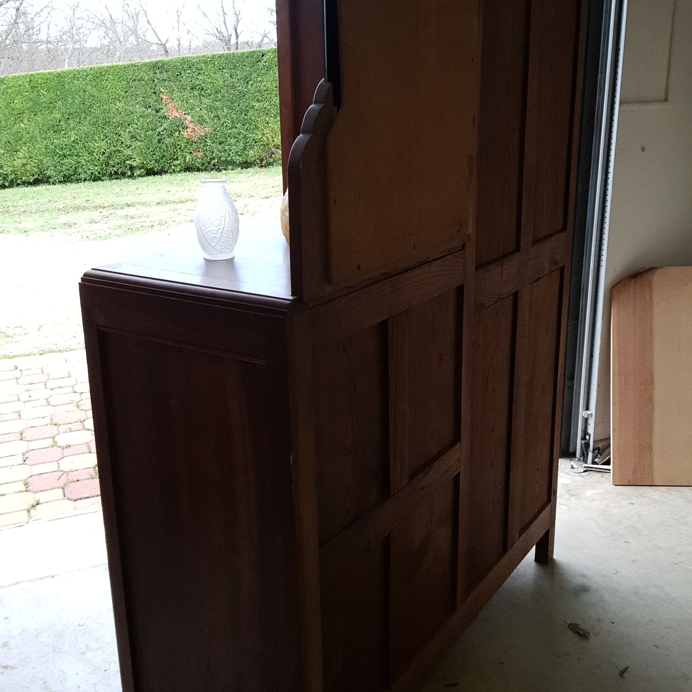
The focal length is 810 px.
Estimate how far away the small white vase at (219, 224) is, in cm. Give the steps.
Endpoints: (216, 178), (216, 260)
Real span ≈ 15.6 cm
Span in the image = 260 - 178 = 82 px
Distance = focal length · real span / span in the image = 810 · 15.6 / 82 = 154.1 cm
